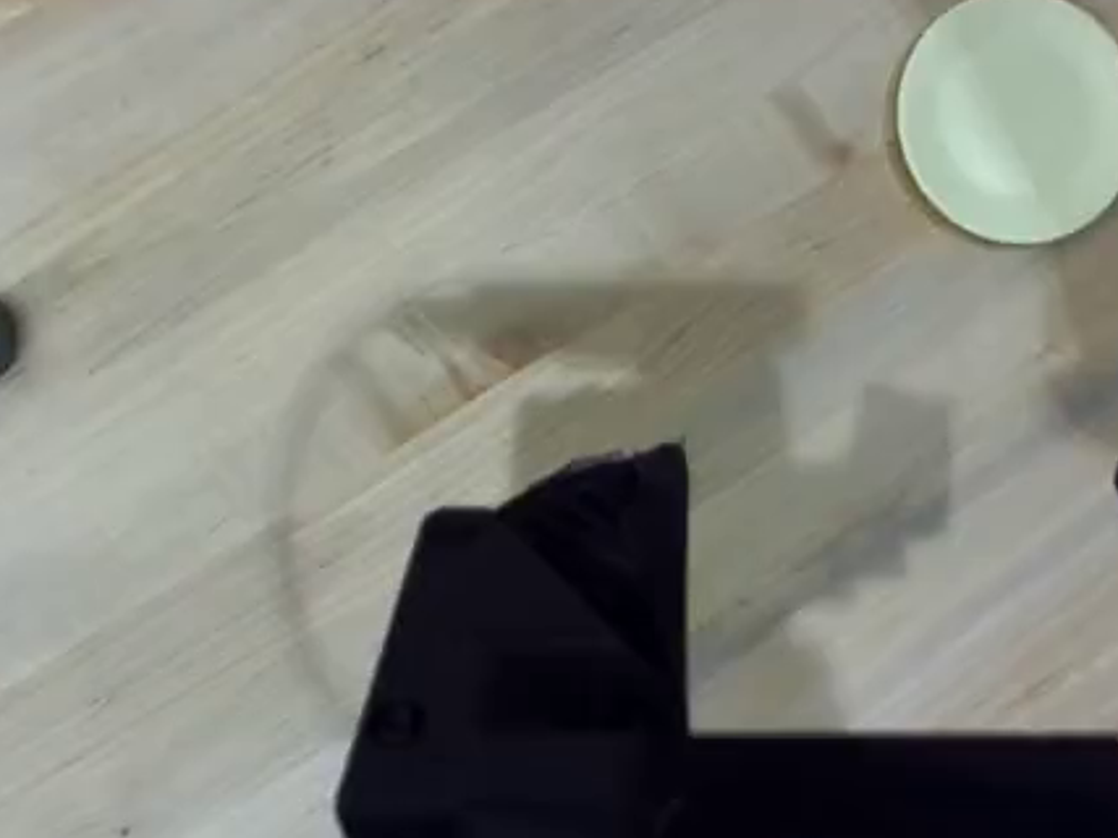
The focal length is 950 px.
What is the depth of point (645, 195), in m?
0.419
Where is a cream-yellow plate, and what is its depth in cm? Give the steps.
Location: (1019, 113)
Edge pixels: (928, 26), (1108, 206)
Size in the image = √((1108 - 928)² + (206 - 26)²) = 255 px
Physical size ≈ 11.6 cm
Depth = focal length · physical size / size in the image = 950 · 11.6 / 255 = 43.2 cm
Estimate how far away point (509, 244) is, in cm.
41.2
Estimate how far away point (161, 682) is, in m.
0.396
